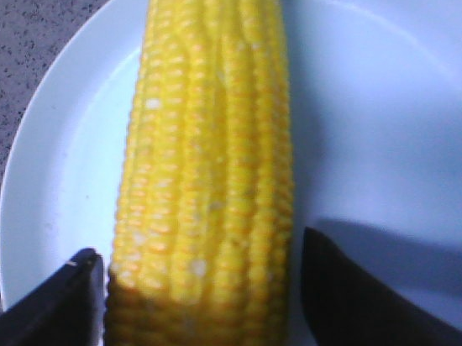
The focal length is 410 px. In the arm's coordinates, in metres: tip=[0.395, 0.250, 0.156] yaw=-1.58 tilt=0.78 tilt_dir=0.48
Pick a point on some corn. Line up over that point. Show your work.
Corn: pixel (197, 287)
Spot straight below the gripper: (207, 275)
Offset right in the picture ≈ 0.009 m (as if seen from straight overhead; perspective puts the point's pixel left of the landing spot)
Offset up in the picture ≈ -0.003 m
Picture right, in the arm's axes = (cos(yaw), sin(yaw)) = (cos(-1.58), sin(-1.58)) = (-0.009, -1.000)
Picture up, in the arm's axes = (-sin(yaw), cos(yaw)) = (1.000, -0.009)
Move = offset right · picture right + offset up · picture up = 0.009 · (-0.009, -1.000) + (-0.003) · (1.000, -0.009) = (-0.003, -0.009) m
Target = tip + move = (0.395, 0.250) + (-0.003, -0.009) = (0.392, 0.241) m
Length of the move = √((-0.003)² + (-0.009)²) = 0.009 m
Lined up before the move (within 0.02 m)? 0.009 < 0.02, so yes
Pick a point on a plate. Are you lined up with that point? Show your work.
Plate: pixel (379, 48)
Spot straight below the gripper: (207, 275)
Offset right in the picture ≈ 0.053 m
Offset up in the picture ≈ 0.071 m
Picture right, in the arm's axes = (cos(yaw), sin(yaw)) = (cos(-1.58), sin(-1.58)) = (-0.009, -1.000)
Picture up, in the arm's axes = (-sin(yaw), cos(yaw)) = (1.000, -0.009)
Move = offset right · picture right + offset up · picture up = 0.053 · (-0.009, -1.000) + 0.071 · (1.000, -0.009) = (0.071, -0.054) m
Target = tip + move = (0.395, 0.250) + (0.071, -0.054) = (0.466, 0.196) m
Length of the move = √(0.071² + (-0.054)²) = 0.089 m
Lined up (within 0.02 m)? 0.089 ≥ 0.02, so no
